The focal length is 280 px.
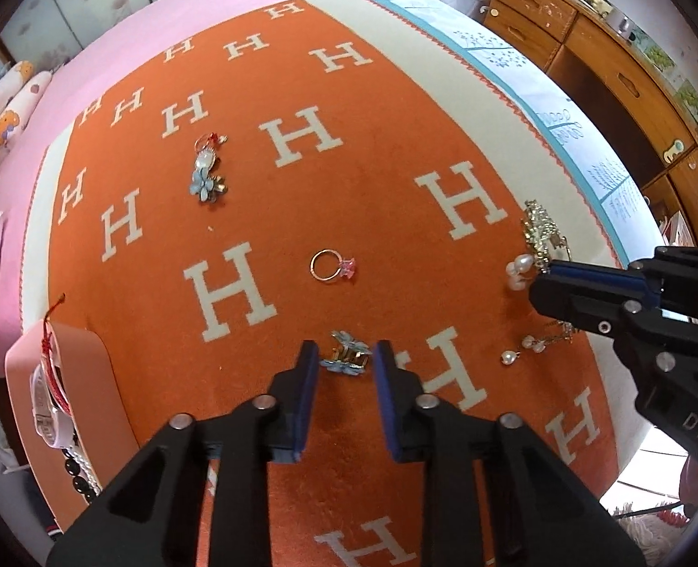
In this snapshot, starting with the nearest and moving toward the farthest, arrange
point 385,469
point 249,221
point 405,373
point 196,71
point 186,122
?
point 405,373
point 385,469
point 249,221
point 186,122
point 196,71

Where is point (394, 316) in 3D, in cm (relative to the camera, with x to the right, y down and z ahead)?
(2.4, 1.7, 14.3)

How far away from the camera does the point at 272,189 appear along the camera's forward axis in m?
0.161

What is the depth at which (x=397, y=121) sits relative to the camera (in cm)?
17.4

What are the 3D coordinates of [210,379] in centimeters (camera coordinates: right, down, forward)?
(-7.6, 5.3, 13.5)

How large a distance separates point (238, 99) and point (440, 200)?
18.0 centimetres

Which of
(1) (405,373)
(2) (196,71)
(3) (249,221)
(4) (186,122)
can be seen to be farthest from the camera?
(2) (196,71)

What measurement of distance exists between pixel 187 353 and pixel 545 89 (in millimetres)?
409

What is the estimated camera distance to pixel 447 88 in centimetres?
18.6

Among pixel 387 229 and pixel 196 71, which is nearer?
pixel 387 229

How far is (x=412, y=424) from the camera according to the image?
7.4 cm

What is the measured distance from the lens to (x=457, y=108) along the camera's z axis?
0.180m

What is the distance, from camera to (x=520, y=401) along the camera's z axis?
0.428ft

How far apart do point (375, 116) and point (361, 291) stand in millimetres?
127

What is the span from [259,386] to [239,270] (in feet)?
0.212

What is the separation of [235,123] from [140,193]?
0.301ft

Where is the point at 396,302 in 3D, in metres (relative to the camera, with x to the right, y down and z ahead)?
(0.025, 0.010, 0.145)

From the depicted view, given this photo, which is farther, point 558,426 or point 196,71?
point 196,71

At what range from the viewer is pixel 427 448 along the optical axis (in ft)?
0.218

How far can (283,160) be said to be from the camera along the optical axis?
16.6 cm

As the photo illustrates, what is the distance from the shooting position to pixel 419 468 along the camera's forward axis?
0.123 meters

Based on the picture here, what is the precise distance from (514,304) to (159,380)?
0.705 feet

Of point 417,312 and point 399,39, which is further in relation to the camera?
point 399,39
